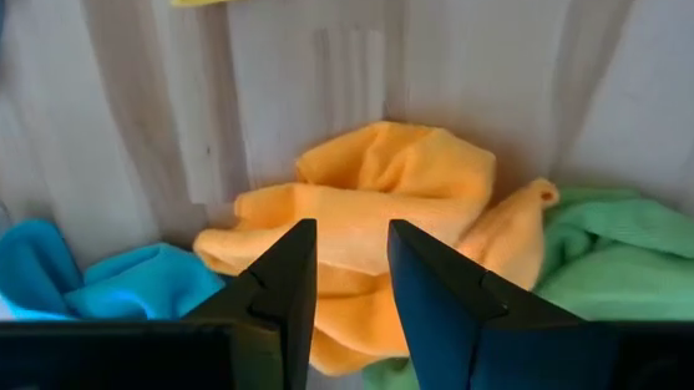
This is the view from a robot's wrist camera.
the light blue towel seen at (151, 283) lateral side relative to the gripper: left
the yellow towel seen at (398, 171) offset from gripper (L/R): right 3.0 cm
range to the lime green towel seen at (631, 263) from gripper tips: 21.3 cm
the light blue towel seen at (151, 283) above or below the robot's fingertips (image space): below
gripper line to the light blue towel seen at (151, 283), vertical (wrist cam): down 11.6 cm
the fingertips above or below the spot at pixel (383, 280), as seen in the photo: above
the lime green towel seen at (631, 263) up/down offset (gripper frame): down 7.6 cm
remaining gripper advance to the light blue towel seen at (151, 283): 14.1 cm
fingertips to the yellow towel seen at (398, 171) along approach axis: 10.7 cm
